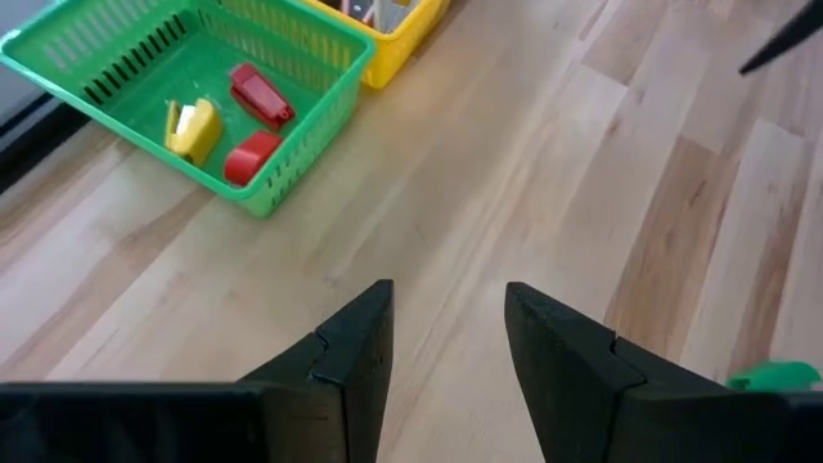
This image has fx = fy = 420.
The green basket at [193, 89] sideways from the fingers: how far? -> 5.9 inches to the left or so.
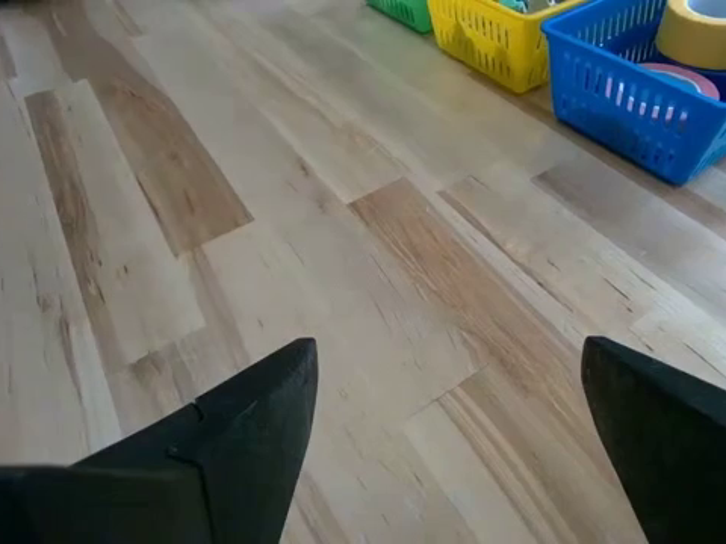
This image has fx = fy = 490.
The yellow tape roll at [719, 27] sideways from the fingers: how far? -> 6.2 inches to the right or so.
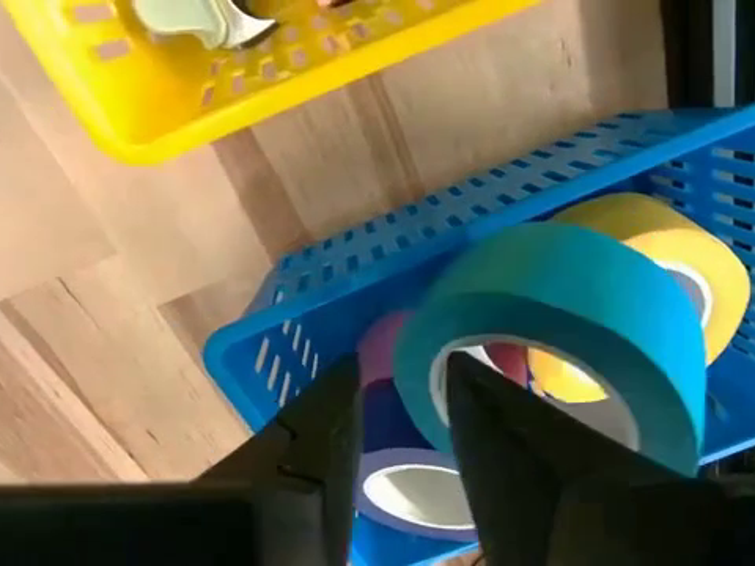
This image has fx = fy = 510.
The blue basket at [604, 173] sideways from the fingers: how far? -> 1.7 inches to the right or so.
